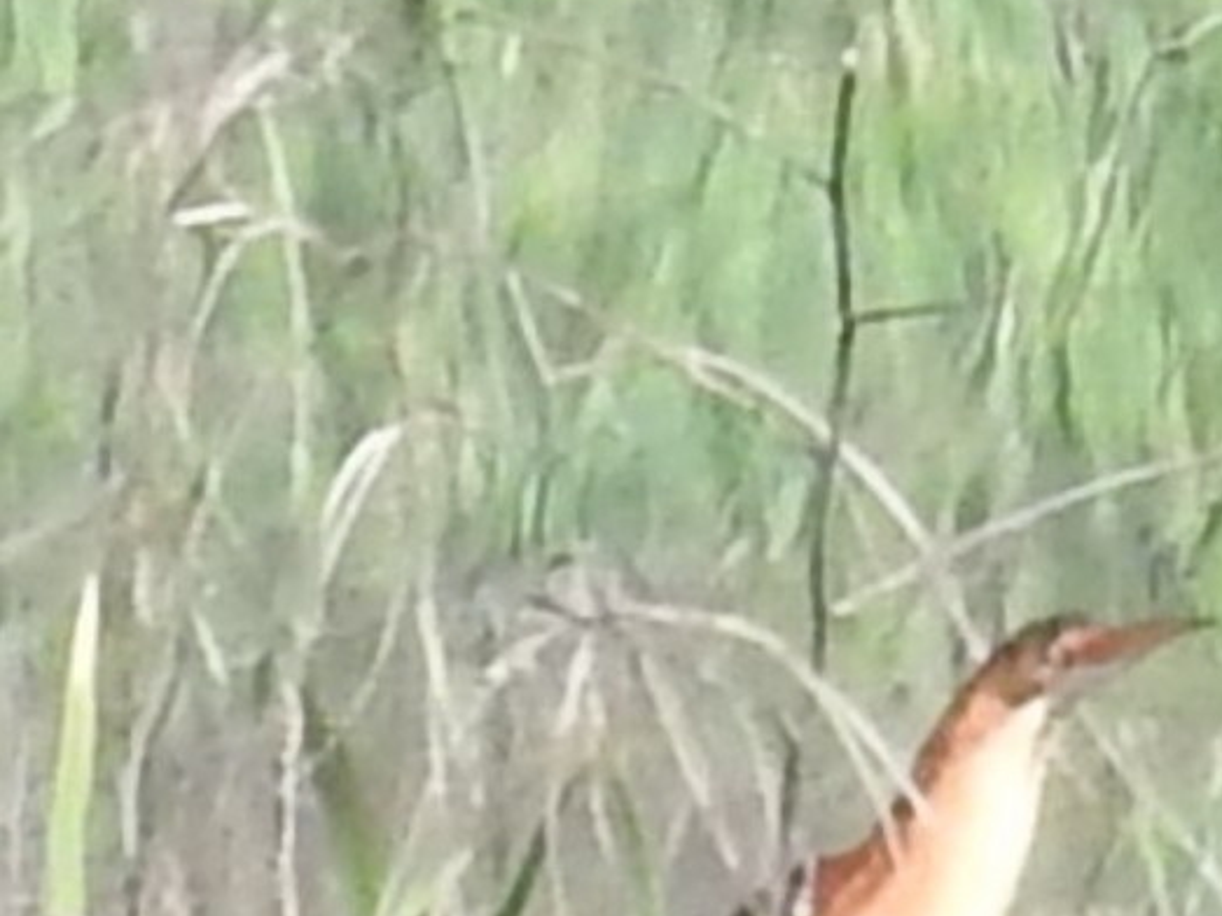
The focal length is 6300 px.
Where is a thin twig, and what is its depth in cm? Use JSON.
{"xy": [837, 403], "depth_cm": 191.8}
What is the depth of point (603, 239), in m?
2.245
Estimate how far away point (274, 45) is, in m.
2.228
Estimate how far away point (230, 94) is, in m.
2.221
